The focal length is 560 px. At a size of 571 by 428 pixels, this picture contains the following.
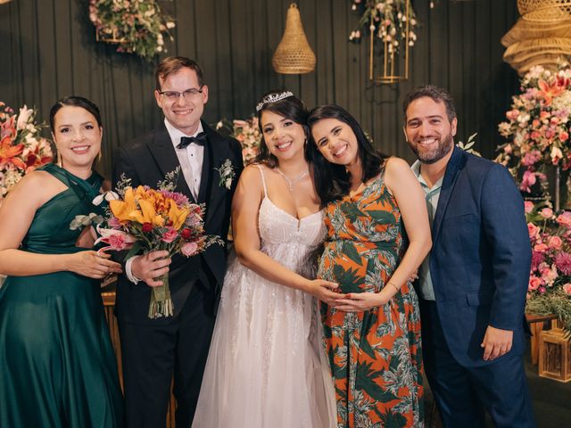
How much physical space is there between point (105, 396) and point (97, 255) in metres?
0.63

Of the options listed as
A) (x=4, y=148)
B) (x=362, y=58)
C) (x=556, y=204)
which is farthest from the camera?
(x=362, y=58)

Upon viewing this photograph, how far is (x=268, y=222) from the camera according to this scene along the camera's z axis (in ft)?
8.19

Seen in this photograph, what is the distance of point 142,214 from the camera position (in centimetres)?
201

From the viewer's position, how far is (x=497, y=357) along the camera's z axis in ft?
7.36

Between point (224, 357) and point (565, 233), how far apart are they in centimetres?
181

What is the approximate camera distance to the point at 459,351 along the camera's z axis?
2312mm

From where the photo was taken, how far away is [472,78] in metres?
6.59

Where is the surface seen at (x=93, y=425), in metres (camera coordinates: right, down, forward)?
(-0.81, 0.89, 2.36)

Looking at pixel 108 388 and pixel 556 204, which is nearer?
pixel 108 388

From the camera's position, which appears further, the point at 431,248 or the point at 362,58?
the point at 362,58

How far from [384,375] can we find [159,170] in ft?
4.22

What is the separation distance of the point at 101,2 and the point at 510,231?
13.7 feet

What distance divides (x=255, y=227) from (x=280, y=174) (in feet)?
0.98

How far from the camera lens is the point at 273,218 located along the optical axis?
2496 millimetres

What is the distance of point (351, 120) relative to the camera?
246 centimetres

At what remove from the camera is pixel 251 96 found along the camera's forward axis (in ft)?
19.2

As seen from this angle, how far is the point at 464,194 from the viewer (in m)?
2.25

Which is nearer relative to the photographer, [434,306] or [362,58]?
[434,306]

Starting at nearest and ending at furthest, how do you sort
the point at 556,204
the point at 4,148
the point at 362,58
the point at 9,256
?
the point at 9,256 < the point at 4,148 < the point at 556,204 < the point at 362,58

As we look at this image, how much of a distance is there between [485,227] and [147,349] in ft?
4.90

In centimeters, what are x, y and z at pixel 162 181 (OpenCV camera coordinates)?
(-51, -14, 234)

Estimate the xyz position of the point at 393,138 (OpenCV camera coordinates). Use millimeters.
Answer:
(1238, -868, 6438)
